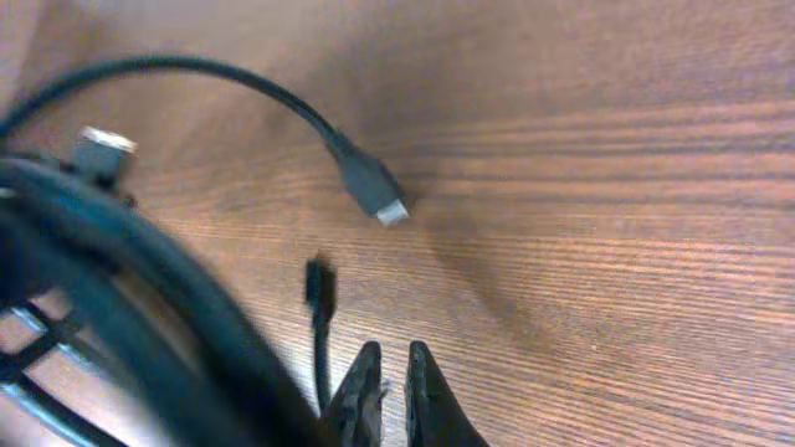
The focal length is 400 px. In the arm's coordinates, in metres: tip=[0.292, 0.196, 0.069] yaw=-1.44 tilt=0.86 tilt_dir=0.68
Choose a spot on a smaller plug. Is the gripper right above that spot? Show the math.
Smaller plug: pixel (321, 284)
Going straight down, the gripper lands at: (393, 369)
Offset right in the picture ≈ -0.098 m
Offset up in the picture ≈ 0.034 m
Picture right, in the arm's axes = (cos(yaw), sin(yaw)) = (cos(-1.44), sin(-1.44)) = (0.130, -0.991)
Picture up, in the arm's axes = (-sin(yaw), cos(yaw)) = (0.991, 0.130)
Move = offset right × picture right + offset up × picture up = -0.098 × (0.130, -0.991) + 0.034 × (0.991, 0.130) = (0.021, 0.102) m
New position = tip + move = (0.292, 0.196) + (0.021, 0.102) = (0.313, 0.298) m
Length of the move = √(0.021² + 0.102²) = 0.104 m
Lined up (within 0.02 m)? 0.104 ≥ 0.02, so no
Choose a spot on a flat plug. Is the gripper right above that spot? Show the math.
Flat plug: pixel (372, 193)
Going straight down, the gripper lands at: (393, 369)
Offset right in the picture ≈ -0.056 m
Offset up in the picture ≈ 0.077 m
Picture right, in the arm's axes = (cos(yaw), sin(yaw)) = (cos(-1.44), sin(-1.44)) = (0.130, -0.991)
Picture up, in the arm's axes = (-sin(yaw), cos(yaw)) = (0.991, 0.130)
Move = offset right × picture right + offset up × picture up = -0.056 × (0.130, -0.991) + 0.077 × (0.991, 0.130) = (0.069, 0.066) m
New position = tip + move = (0.292, 0.196) + (0.069, 0.066) = (0.361, 0.262) m
Length of the move = √(0.069² + 0.066²) = 0.095 m
Lined up (within 0.02 m)? 0.095 ≥ 0.02, so no
